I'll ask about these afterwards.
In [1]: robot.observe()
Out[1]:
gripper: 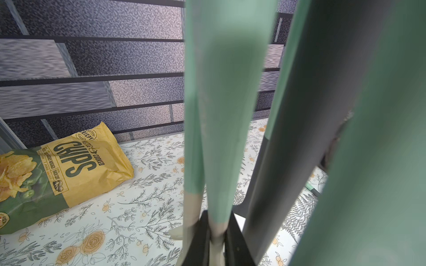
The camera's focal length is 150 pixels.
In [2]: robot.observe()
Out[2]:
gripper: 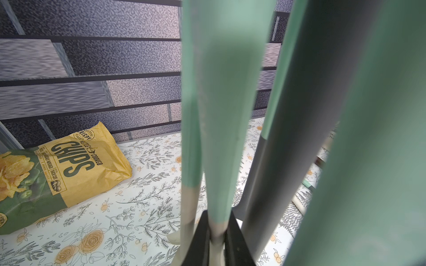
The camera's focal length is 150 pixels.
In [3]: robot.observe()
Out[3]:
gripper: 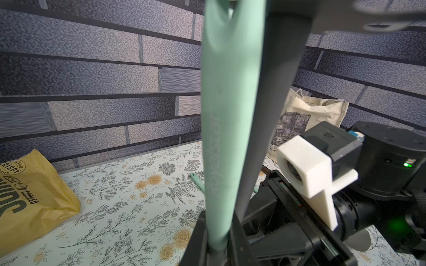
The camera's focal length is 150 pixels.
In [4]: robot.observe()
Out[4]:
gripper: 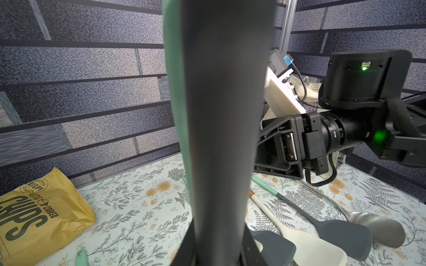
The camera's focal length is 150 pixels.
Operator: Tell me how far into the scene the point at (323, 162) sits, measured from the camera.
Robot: 0.158 m
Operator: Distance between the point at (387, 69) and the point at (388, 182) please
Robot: 0.665 m
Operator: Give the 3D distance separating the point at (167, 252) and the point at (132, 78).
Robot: 0.456 m
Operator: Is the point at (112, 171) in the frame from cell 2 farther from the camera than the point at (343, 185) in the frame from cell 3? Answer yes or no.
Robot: yes
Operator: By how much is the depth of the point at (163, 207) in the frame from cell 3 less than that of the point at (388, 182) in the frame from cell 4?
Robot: 0.161 m
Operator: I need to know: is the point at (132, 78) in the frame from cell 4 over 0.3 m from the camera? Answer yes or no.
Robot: yes
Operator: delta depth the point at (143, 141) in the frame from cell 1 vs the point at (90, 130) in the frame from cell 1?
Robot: 0.093 m
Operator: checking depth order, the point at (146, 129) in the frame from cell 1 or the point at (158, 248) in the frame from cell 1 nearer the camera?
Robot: the point at (158, 248) in the frame from cell 1
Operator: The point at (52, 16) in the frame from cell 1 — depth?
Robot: 0.332 m
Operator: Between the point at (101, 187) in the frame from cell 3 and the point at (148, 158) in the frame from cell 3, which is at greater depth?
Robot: the point at (148, 158) in the frame from cell 3
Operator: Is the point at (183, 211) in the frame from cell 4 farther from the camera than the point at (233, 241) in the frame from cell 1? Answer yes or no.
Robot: yes
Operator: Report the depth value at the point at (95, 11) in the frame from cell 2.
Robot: 0.354 m
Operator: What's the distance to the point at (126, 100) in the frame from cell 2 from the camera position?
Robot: 0.485 m
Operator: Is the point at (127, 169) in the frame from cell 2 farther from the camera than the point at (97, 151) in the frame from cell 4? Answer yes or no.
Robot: no
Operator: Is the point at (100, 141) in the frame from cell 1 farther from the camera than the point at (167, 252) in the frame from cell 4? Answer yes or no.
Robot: yes
